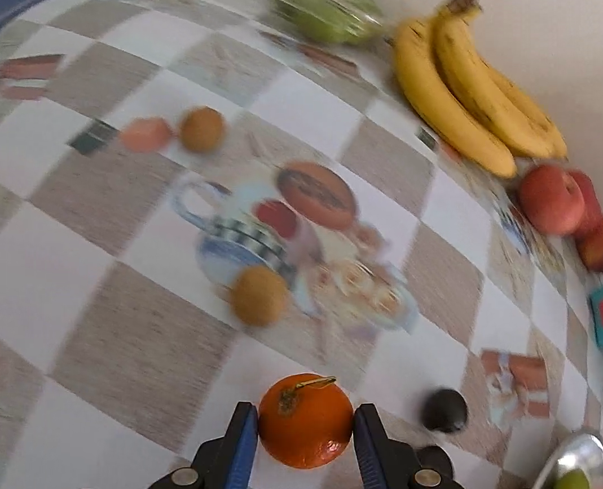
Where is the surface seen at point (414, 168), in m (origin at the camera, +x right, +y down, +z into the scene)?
(0.081, -0.058, 0.241)

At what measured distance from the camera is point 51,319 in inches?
4.67

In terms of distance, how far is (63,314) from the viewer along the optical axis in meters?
0.122

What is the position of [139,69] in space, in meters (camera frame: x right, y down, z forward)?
(-0.104, -0.123, 0.192)

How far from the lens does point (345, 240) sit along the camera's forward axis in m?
0.191

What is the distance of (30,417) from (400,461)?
14.2 cm

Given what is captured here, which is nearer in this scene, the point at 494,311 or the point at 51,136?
the point at 51,136

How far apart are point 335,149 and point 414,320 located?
0.384 ft

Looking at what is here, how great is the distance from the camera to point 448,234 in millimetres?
227

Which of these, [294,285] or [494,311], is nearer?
[294,285]

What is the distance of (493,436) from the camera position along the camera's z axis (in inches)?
6.93

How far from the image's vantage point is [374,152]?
23.1 cm

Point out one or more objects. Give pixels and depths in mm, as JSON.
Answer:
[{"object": "checked cloth", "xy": [127, 313], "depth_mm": 133}, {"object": "orange", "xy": [306, 420], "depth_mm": 104}]

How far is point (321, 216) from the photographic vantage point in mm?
192

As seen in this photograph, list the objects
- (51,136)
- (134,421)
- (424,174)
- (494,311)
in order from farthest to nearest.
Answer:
(424,174), (494,311), (51,136), (134,421)

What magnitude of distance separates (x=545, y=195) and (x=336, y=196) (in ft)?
0.715

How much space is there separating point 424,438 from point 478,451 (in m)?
0.050

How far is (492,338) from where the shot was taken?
0.207m
